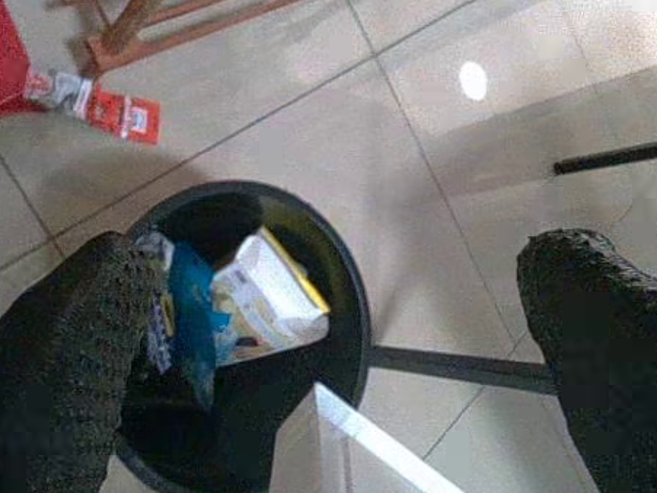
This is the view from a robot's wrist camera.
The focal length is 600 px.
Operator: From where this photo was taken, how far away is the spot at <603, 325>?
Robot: 8.0 centimetres
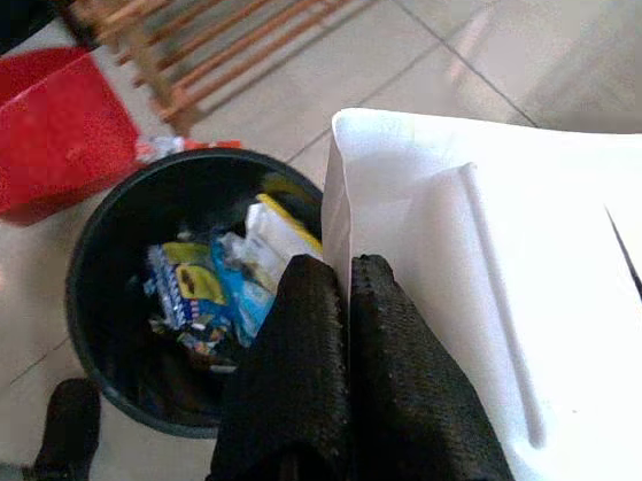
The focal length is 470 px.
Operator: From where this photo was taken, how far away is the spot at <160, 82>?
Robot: 55.7 centimetres
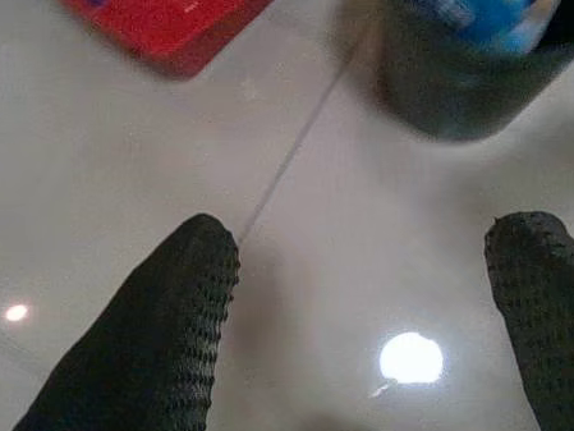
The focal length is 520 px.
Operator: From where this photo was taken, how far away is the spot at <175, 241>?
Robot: 9.4 centimetres
